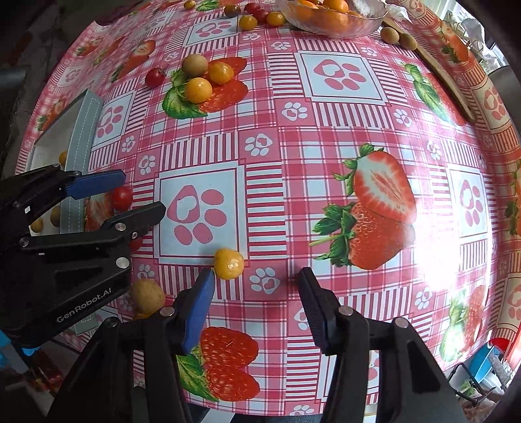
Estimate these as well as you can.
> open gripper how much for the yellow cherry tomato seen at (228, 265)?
18 mm.
